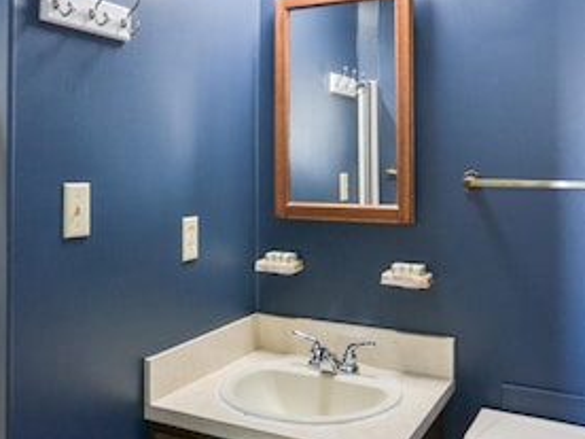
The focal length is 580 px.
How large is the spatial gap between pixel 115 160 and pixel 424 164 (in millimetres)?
836

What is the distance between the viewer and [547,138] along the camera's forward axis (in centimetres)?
149

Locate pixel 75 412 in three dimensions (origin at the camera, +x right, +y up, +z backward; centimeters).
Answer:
(-46, -41, -127)

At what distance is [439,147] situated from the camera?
161cm

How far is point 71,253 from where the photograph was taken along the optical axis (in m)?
1.25

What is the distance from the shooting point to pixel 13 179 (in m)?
1.12

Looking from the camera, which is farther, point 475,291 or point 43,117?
point 475,291

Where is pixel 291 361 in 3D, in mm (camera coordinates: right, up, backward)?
(-3, -423, -1778)

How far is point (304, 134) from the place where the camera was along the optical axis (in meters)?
1.74

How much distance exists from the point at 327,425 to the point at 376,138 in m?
0.78

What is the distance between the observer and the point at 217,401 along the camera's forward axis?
1.47 metres

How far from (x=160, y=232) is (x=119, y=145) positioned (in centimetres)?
25

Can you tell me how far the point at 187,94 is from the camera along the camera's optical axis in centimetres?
156

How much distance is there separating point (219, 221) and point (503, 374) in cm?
89

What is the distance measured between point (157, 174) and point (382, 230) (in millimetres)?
661

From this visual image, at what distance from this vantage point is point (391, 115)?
5.33ft

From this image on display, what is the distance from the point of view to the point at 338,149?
1703 millimetres

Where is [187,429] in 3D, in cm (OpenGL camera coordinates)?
(-25, -50, -142)

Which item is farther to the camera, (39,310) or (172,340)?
(172,340)

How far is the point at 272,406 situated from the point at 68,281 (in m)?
0.72

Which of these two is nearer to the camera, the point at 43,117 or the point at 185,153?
the point at 43,117
